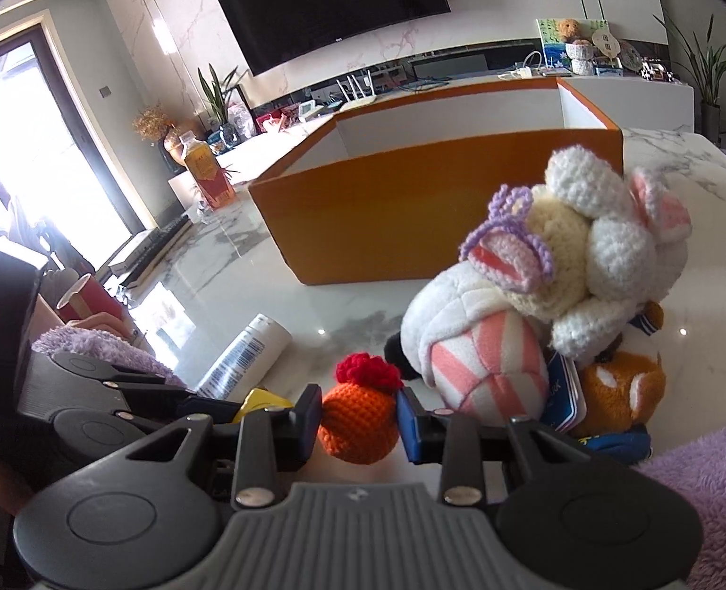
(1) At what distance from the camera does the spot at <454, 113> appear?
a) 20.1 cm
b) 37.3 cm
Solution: b
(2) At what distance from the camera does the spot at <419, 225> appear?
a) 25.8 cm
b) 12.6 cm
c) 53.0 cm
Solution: a
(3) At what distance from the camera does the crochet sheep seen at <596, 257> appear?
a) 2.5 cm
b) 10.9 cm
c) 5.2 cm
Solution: b
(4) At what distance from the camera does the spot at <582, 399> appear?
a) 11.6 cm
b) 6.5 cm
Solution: a
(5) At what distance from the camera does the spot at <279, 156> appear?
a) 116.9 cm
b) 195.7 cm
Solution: b
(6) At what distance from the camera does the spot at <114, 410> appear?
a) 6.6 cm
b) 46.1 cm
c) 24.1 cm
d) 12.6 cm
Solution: d
